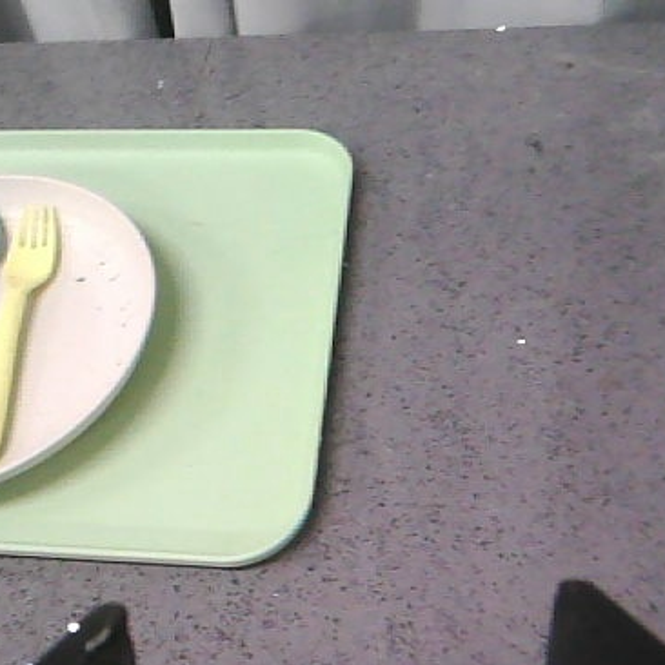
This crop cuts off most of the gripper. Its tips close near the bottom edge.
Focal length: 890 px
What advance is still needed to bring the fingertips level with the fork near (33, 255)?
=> About 375 mm.
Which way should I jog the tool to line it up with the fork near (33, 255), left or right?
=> Left.
